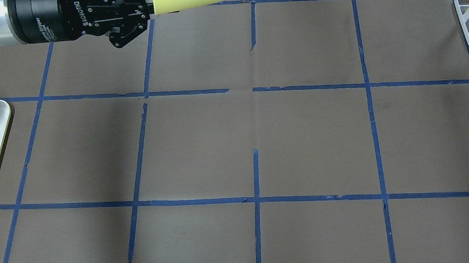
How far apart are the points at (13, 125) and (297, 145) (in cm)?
61.7
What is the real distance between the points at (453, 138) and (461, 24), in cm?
27.7
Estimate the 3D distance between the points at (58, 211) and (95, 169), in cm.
10.5
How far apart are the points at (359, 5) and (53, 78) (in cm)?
73.5
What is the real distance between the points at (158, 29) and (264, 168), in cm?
42.4
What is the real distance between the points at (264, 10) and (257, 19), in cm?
3.1
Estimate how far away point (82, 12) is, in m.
0.478
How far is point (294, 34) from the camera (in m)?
0.941
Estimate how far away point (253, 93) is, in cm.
87.8
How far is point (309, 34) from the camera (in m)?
0.938
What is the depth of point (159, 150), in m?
0.838
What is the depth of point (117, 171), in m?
0.826
